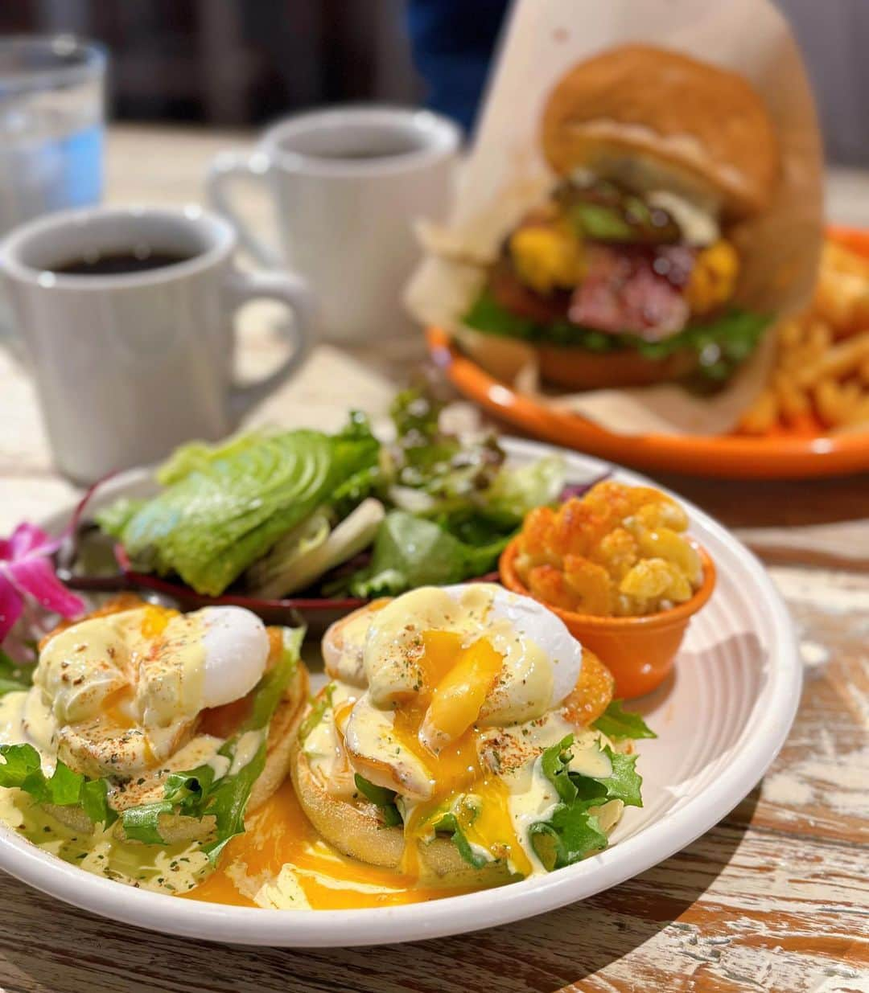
| real length of the mixed green salad | 0.151 metres |
| real length of the sesame-free top bun seen at x=665, y=128 | 0.101 metres |
| real length of the burger | 0.147 metres |
